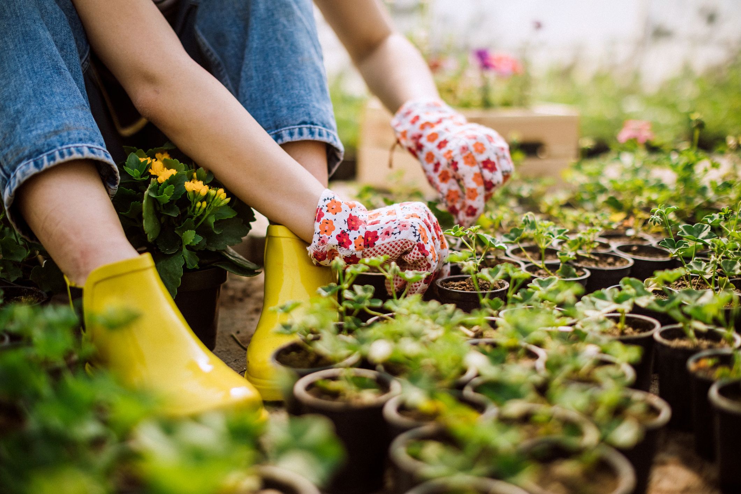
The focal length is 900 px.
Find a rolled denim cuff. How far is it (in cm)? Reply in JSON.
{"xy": [54, 161], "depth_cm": 99.2}
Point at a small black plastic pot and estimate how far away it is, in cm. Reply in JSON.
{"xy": [411, 423], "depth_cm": 81.1}
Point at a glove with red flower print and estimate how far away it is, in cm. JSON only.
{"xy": [379, 236], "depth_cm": 111.3}
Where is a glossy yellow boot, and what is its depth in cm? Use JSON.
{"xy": [159, 344], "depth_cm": 96.1}
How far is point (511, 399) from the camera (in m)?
0.814
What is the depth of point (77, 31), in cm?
114.4
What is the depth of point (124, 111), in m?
1.306
